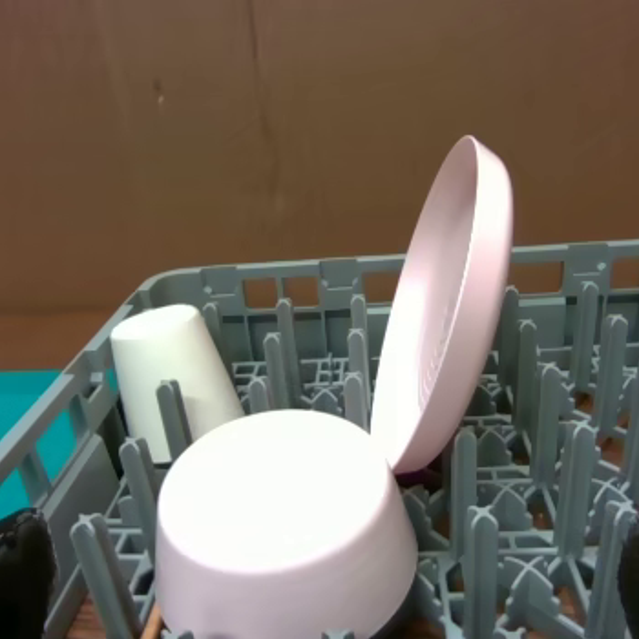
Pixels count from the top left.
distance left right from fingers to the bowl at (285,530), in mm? left by 19
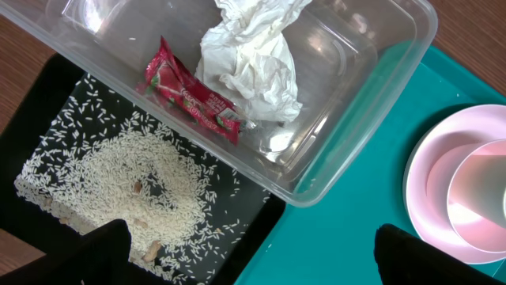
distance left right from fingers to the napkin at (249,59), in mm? left by 5
